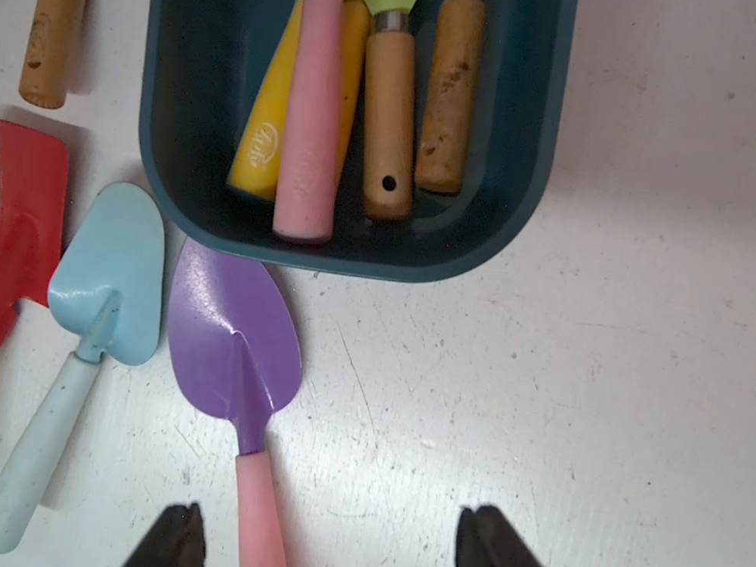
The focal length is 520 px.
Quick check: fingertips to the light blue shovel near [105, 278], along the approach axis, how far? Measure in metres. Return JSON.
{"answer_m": 0.185}

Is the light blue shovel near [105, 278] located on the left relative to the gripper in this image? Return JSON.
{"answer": true}

